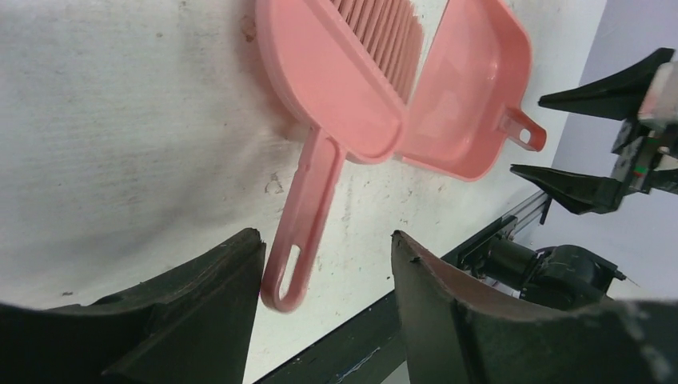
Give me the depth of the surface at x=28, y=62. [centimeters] 10.7 cm
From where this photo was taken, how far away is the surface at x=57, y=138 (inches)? 4.7 in
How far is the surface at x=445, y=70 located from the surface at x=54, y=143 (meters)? 0.257 m
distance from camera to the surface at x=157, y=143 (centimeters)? 14.3 cm
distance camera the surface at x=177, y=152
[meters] 0.150 m
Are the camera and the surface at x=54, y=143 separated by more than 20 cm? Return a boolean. false
